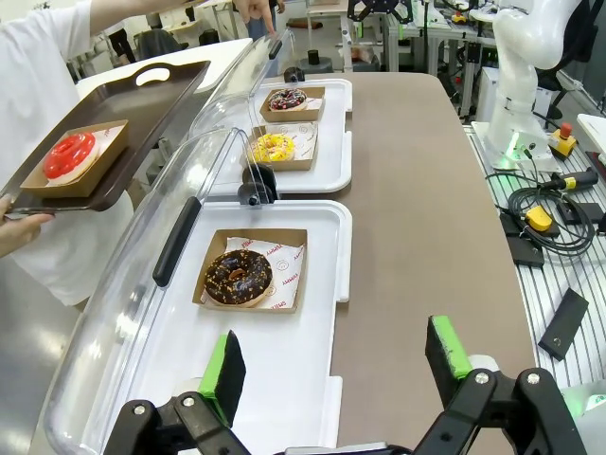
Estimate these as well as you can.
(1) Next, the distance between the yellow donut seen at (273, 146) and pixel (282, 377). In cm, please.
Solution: approx. 44.1 centimeters
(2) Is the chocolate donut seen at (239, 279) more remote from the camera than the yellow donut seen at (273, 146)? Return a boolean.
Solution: false
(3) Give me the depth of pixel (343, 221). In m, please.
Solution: approx. 0.511 meters
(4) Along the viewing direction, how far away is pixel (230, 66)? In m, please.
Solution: approx. 1.187 meters
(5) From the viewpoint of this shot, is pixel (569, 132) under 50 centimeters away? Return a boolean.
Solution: false
